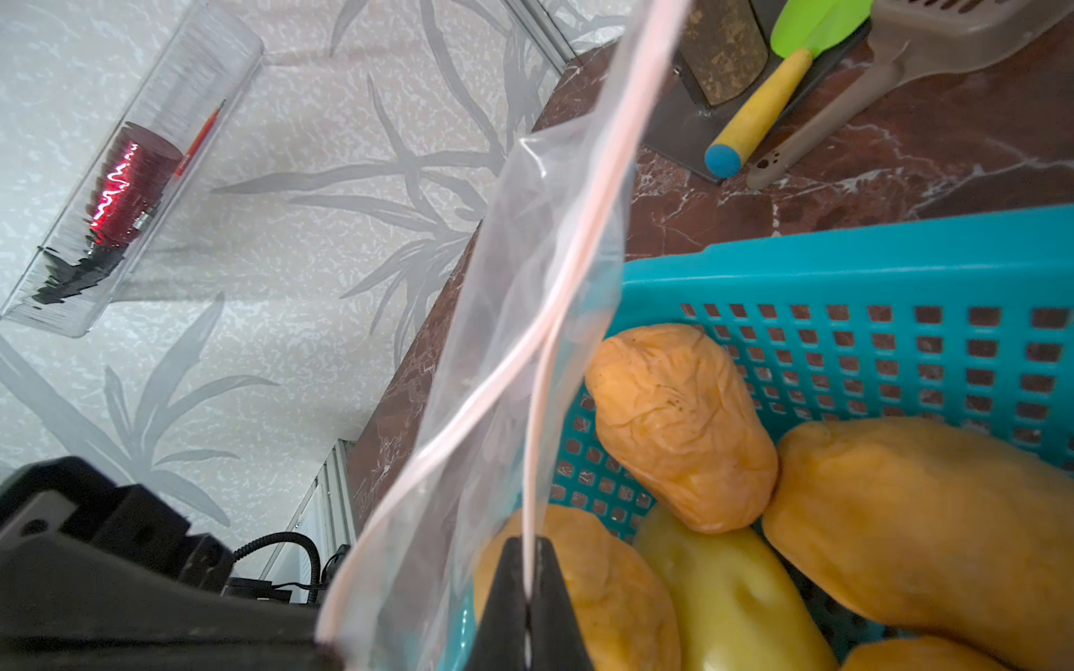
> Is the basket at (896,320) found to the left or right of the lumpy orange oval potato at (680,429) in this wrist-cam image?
right
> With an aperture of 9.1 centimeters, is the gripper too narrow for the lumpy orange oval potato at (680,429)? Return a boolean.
False
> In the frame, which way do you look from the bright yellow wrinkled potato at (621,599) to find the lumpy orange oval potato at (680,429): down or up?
up
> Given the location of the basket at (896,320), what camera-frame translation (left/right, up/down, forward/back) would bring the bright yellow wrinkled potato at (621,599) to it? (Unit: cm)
8.5 right, 8.6 up, 0.6 back
